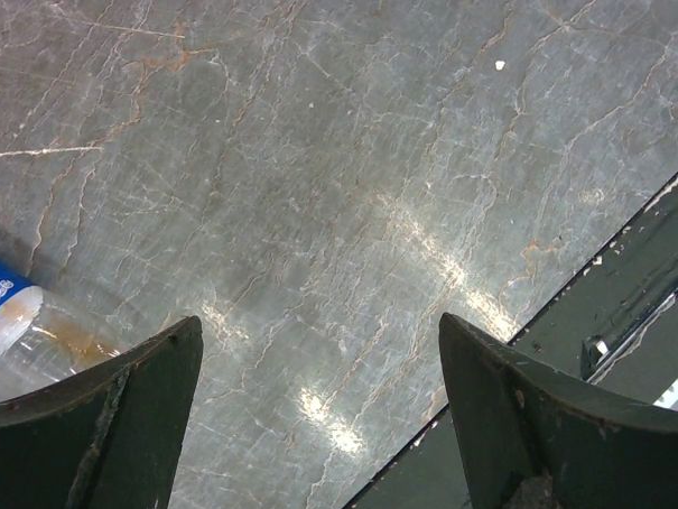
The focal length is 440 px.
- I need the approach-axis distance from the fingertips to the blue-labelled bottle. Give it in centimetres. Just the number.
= 6.8
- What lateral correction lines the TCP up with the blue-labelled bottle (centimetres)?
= 19.2 to the left
